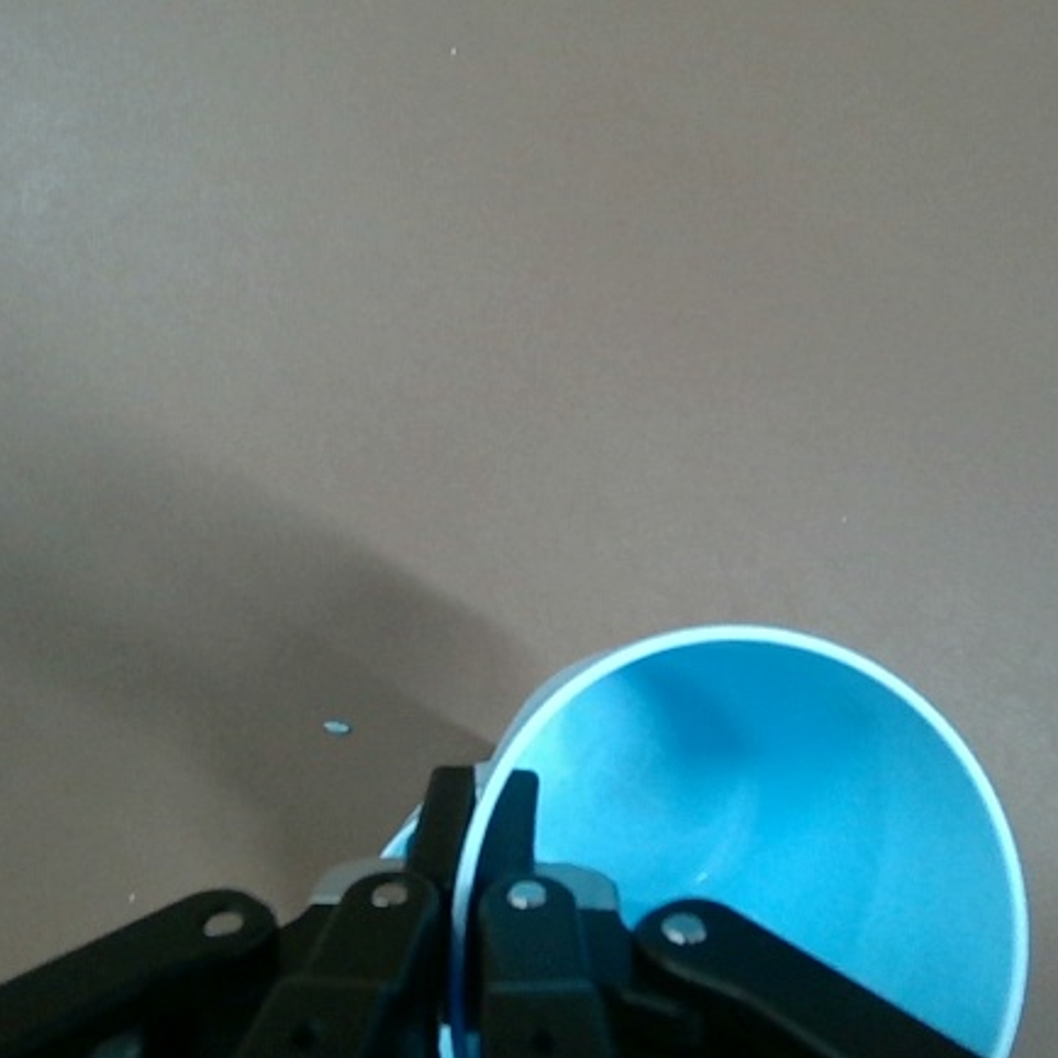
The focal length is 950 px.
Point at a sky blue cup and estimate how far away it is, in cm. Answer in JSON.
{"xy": [759, 771], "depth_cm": 18.9}
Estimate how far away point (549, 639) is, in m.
0.302
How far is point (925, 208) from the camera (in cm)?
32.5
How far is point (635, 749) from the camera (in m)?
0.199
